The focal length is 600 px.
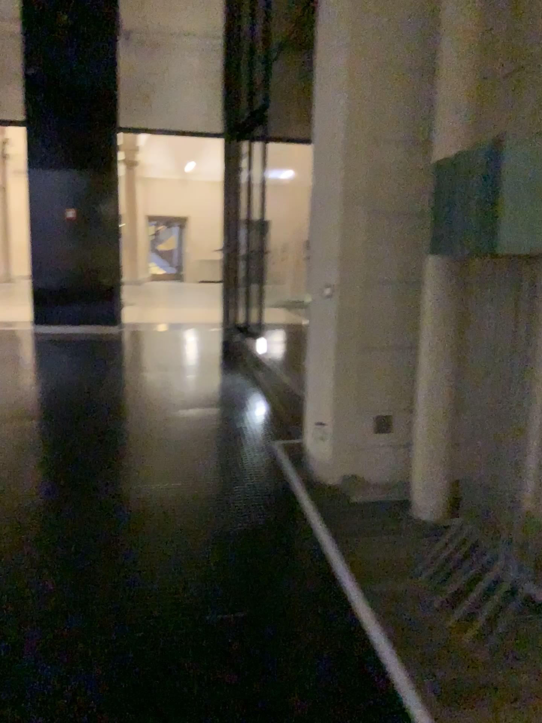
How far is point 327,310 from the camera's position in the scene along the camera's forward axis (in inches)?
141

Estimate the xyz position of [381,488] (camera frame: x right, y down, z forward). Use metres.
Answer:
(0.70, 0.85, 3.78)

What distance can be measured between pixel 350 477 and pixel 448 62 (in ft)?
8.22

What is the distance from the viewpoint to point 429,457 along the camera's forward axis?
311cm

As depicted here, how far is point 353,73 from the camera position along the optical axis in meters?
3.41

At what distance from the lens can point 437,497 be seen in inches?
125

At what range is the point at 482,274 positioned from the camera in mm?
2922

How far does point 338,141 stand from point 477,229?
4.88 feet

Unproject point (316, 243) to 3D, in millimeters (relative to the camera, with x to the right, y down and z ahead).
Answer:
(278, -664, 3609)

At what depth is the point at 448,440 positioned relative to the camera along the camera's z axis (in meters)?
3.03

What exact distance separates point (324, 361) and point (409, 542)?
1.18m

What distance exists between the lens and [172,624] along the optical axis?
210 cm

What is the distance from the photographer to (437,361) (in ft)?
9.68

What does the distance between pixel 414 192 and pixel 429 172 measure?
0.12 meters

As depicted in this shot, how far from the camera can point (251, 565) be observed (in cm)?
254

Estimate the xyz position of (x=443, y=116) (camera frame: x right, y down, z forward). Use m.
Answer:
(1.00, -1.37, 3.46)

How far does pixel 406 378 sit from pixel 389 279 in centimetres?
60

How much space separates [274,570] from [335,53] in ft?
9.10
